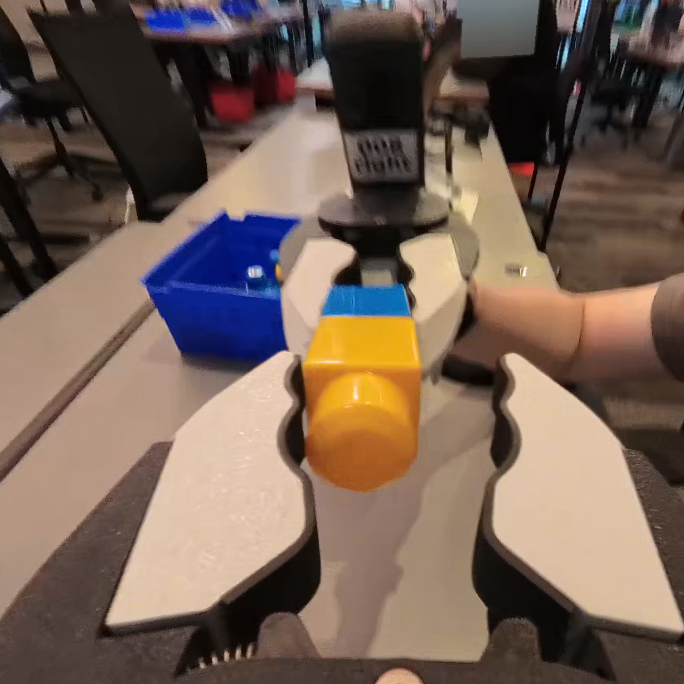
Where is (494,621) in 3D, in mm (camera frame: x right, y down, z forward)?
(112, 203, 294)

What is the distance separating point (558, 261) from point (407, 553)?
7.632 ft

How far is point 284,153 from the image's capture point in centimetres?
139.8

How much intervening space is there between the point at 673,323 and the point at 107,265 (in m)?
0.774

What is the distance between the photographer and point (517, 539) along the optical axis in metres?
0.066

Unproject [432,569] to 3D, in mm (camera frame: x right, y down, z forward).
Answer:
(75, 183, 336)

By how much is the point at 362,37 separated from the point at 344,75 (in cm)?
1.8

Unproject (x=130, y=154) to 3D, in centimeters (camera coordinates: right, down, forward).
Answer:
(-53.1, -47.8, 132.2)

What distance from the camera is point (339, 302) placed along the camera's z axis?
0.531ft

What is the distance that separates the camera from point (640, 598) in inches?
2.17

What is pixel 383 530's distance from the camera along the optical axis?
1.204 ft

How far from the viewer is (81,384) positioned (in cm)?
54.4

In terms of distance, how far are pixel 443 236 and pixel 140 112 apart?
1431 millimetres

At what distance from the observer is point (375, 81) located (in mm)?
226

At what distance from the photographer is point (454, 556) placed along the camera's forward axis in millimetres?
342

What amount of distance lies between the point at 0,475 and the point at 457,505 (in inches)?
16.35

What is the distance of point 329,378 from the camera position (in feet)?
0.391

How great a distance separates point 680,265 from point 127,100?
255.9 cm
